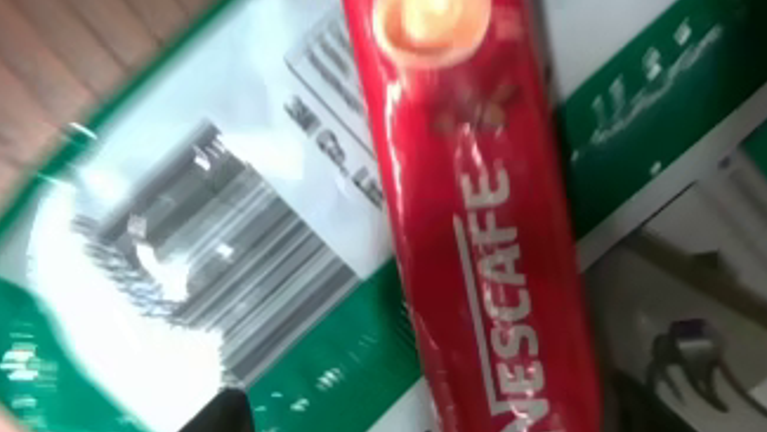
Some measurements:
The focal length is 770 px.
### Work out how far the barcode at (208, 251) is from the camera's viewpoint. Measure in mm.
I'd say 127 mm.

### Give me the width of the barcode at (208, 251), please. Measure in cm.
Close to 3.5 cm.

